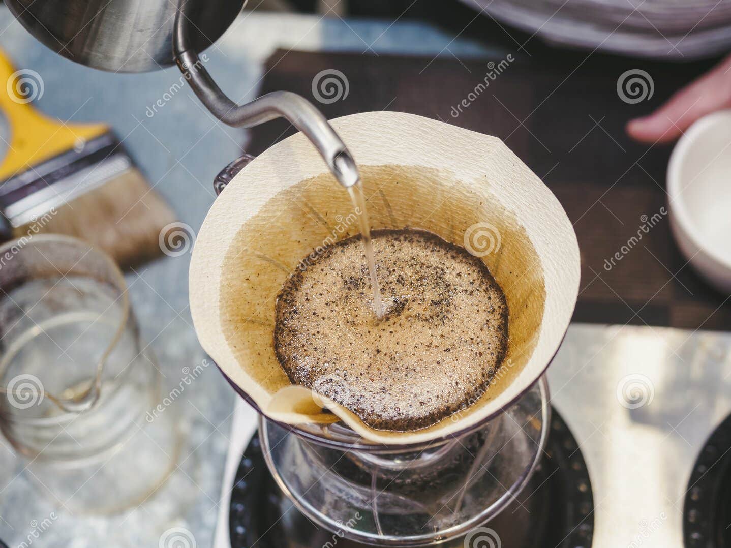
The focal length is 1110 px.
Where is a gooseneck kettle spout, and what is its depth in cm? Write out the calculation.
Pixel: (264, 108)
Edge pixels: (173, 44), (358, 173)
Apparent size = sqrt((358 - 173)**2 + (173 - 44)**2) = 226 px
True size ~ 6.5 cm
Distance = focal length * true size / apparent size = 1110 * 6.5 / 226 = 31.9 cm
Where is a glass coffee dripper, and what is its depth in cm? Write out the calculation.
Pixel: (402, 471)
Edge pixels: (263, 445), (520, 487)
Apparent size = sqrt((520 - 263)**2 + (487 - 445)**2) = 260 px
True size ~ 9.1 cm
Distance = focal length * true size / apparent size = 1110 * 9.1 / 260 = 38.9 cm
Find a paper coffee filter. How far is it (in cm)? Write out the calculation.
Pixel: (394, 197)
Edge pixels: (189, 275), (570, 230)
Apparent size = sqrt((570 - 189)**2 + (275 - 230)**2) = 384 px
True size ~ 12.3 cm
Distance = focal length * true size / apparent size = 1110 * 12.3 / 384 = 35.6 cm
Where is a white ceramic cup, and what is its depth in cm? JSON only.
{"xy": [722, 190], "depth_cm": 49.2}
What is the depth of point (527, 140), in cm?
53.9
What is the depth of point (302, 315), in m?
0.368
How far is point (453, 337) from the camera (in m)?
0.361
